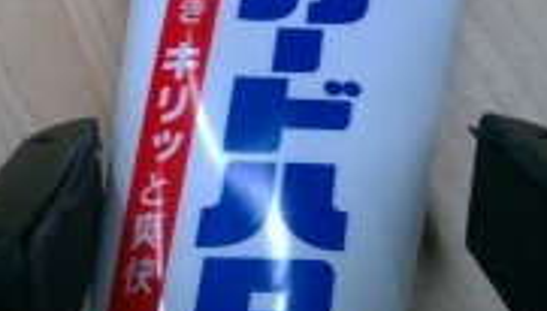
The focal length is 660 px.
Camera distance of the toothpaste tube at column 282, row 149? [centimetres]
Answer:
about 9.1 centimetres
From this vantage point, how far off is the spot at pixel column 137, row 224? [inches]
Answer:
about 3.4 inches
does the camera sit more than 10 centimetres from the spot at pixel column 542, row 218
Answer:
no
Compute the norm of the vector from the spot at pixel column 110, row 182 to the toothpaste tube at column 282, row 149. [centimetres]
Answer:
about 2.4 centimetres
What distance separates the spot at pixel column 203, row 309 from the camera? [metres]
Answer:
about 0.083 metres
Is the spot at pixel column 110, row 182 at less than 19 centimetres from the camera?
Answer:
yes
